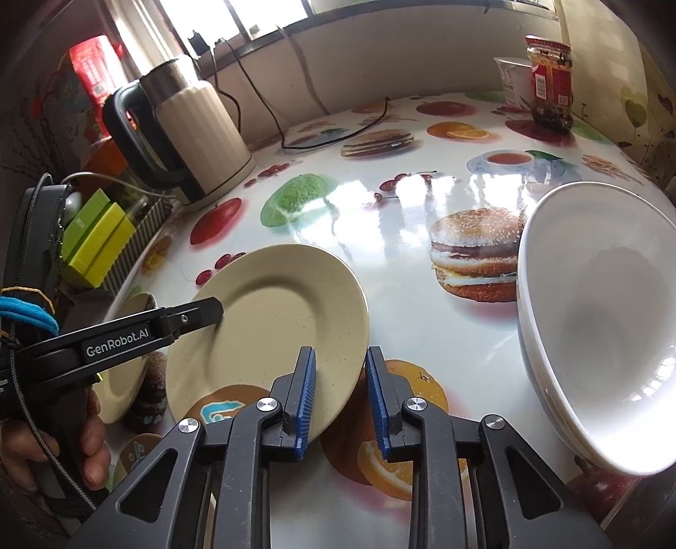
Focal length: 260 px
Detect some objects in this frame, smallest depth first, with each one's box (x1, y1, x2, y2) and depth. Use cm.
1. electric kettle: [103, 55, 255, 210], 24.1 cm
2. gray plastic basket: [76, 199, 175, 301], 38.5 cm

